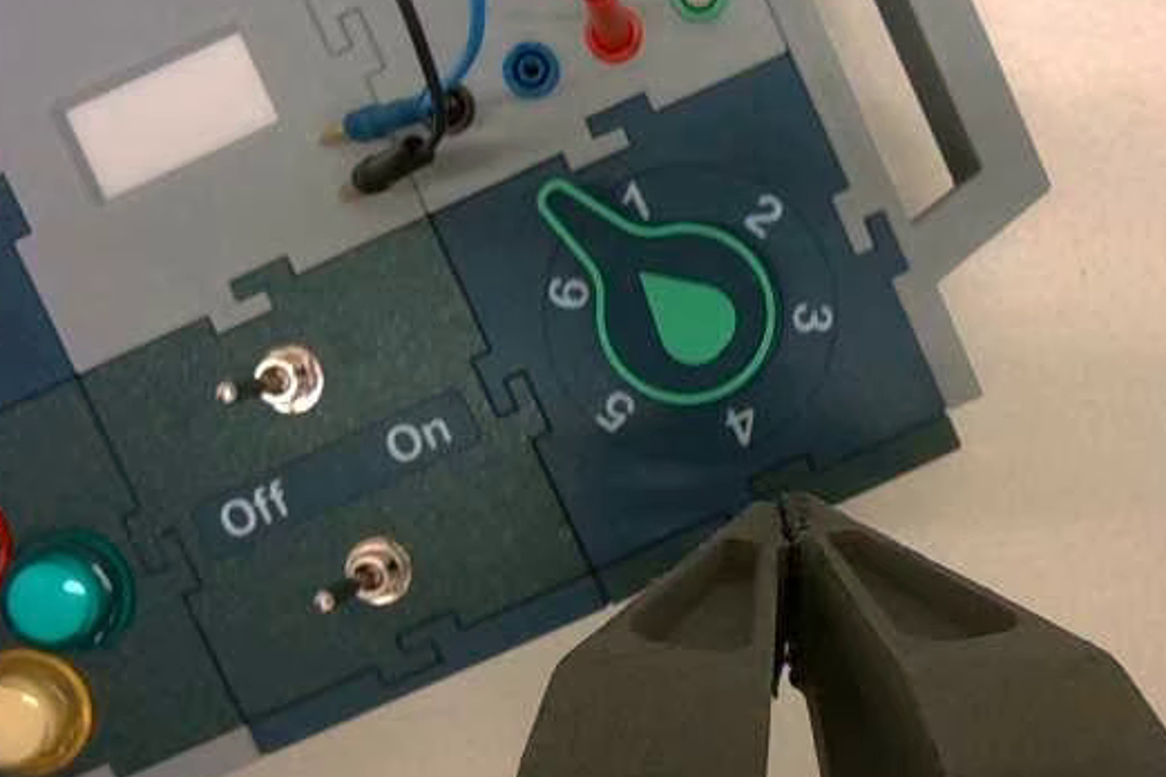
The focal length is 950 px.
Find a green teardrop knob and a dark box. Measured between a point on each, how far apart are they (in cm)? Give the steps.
Green teardrop knob: at (689, 311), depth ≈ 21.7 cm
Dark box: at (461, 298), depth ≈ 23.6 cm
Offset in the image plane ≈ 5.8 cm
Depth offset = 23.6 − 21.7 = 1.9 cm
Straight-line distance = √(offset in the image plane² + depth offset²) = √(5.8² + 1.9²) = 6.1 cm
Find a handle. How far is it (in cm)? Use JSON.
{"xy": [908, 30], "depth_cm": 24.3}
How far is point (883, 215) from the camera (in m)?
0.236
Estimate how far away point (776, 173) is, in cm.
23.5
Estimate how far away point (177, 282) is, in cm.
23.6
